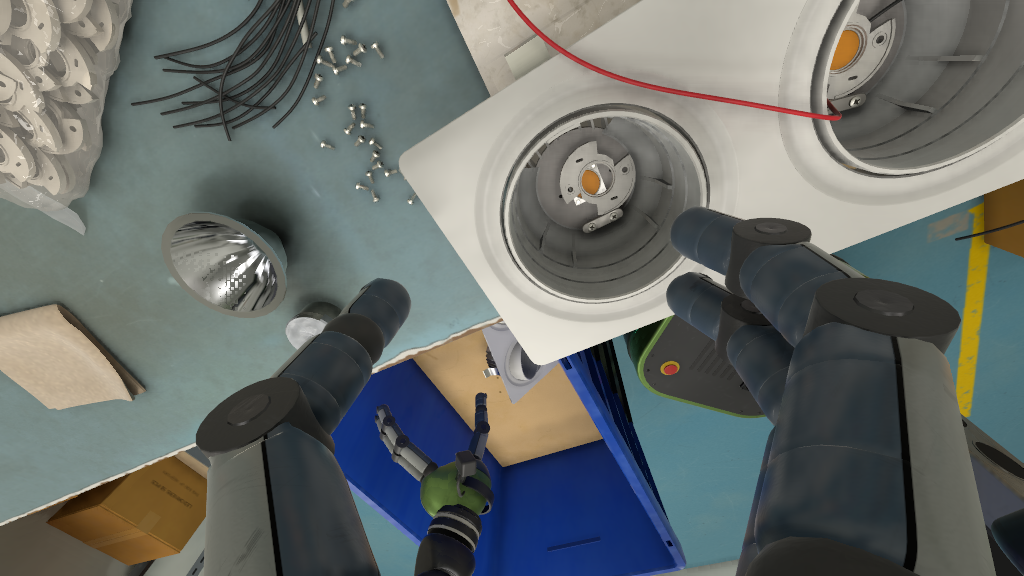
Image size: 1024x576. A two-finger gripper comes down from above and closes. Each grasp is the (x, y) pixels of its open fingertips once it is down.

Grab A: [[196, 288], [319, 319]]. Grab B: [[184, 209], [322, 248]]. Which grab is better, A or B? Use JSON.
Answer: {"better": "B", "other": "slips"}

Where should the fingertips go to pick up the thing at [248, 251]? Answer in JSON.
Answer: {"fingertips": [[200, 191], [304, 298]]}

